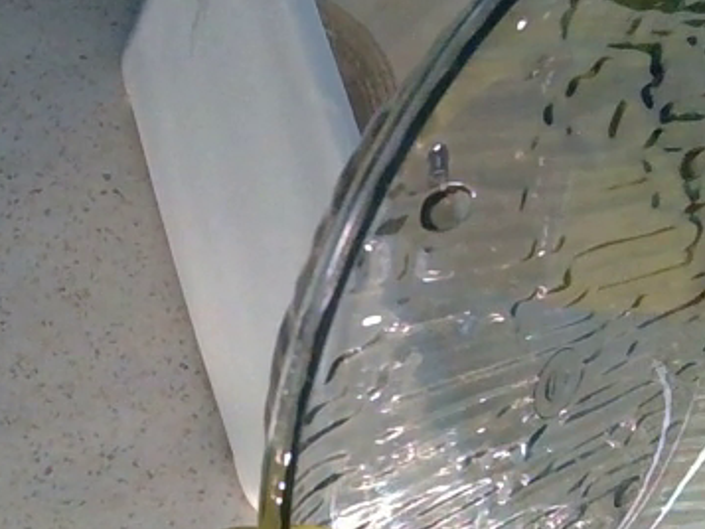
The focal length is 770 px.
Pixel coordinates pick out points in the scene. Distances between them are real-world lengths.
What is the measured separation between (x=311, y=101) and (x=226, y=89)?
0.067m

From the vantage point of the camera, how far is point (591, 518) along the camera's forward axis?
0.149 meters

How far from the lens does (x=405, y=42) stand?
1.672ft

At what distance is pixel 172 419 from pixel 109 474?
0.135ft

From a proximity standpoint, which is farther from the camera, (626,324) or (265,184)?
(265,184)

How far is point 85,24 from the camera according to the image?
0.407 m

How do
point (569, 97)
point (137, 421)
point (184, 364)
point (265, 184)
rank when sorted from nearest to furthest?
1. point (569, 97)
2. point (265, 184)
3. point (137, 421)
4. point (184, 364)

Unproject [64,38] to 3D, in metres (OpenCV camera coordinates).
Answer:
(-0.153, -0.120, 0.397)

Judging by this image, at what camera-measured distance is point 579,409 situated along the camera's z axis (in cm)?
14.0

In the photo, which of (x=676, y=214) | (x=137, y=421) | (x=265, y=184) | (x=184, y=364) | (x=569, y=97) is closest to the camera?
(x=569, y=97)

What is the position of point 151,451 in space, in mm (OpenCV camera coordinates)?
(-96, 89, 354)

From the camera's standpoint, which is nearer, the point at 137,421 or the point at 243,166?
the point at 243,166

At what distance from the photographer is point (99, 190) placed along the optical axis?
381mm

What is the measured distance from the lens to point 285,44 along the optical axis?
0.252 m

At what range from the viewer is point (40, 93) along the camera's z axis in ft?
1.243

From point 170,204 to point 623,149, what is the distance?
28.0 cm

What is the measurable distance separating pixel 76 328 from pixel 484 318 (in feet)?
0.912

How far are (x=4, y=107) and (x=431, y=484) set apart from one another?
1.075 feet

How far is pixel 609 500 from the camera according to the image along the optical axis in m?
0.151

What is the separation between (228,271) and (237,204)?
0.035 m

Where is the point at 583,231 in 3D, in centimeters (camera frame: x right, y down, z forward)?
(3.6, -0.5, 12.8)

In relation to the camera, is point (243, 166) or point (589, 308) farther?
point (243, 166)

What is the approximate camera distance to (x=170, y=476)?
35.6 centimetres
